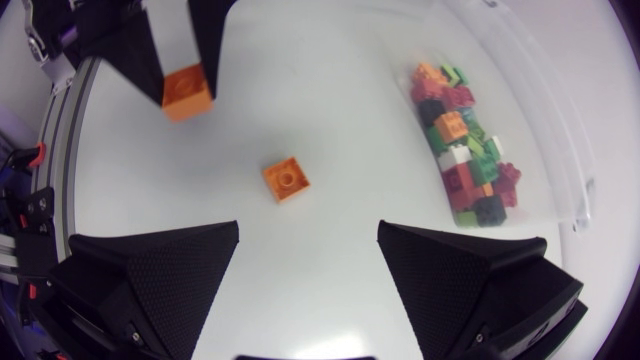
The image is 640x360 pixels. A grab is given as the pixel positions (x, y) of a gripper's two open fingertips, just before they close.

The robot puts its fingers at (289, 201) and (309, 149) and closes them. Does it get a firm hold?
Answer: No

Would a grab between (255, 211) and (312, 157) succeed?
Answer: Yes

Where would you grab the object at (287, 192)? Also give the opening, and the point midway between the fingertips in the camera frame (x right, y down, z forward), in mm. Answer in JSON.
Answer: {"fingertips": [[259, 196], [309, 170]], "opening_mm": 54, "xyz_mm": [-24, 14, 213]}

